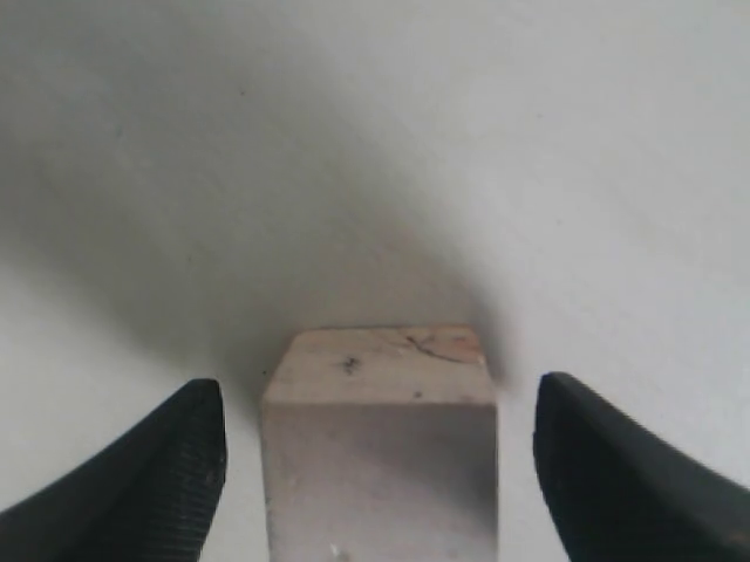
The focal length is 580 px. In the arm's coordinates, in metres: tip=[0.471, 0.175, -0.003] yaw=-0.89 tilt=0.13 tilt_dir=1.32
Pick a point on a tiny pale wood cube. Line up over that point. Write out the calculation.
Tiny pale wood cube: at (380, 439)
Where the gripper would land: (380, 421)
Error right in the image ≈ 0.000 m
Error up in the image ≈ 0.008 m (as if seen from straight overhead; perspective puts the point's pixel below the landing spot)
Image right, in the arm's axes = (cos(yaw), sin(yaw)) = (cos(-0.89), sin(-0.89)) = (0.629, -0.777)
Image up, in the arm's axes = (-sin(yaw), cos(yaw)) = (0.777, 0.629)
Move = error right × image right + error up × image up = 0.000 × (0.629, -0.777) + 0.008 × (0.777, 0.629) = (0.006, 0.005) m
Goal = tip + move = (0.471, 0.175) + (0.006, 0.005) = (0.477, 0.180) m
Length of the move = √(0.006² + 0.005²) = 0.008 m
Lined up already (within 0.02 m)? 0.008 < 0.02, so yes
